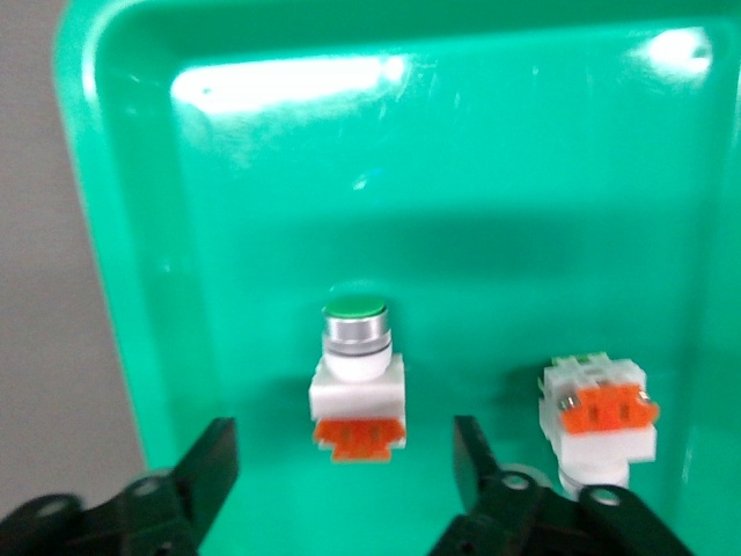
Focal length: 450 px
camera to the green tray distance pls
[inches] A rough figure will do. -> 7 in.
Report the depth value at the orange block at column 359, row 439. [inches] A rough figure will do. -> 7 in.
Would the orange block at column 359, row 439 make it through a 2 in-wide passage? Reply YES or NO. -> YES.
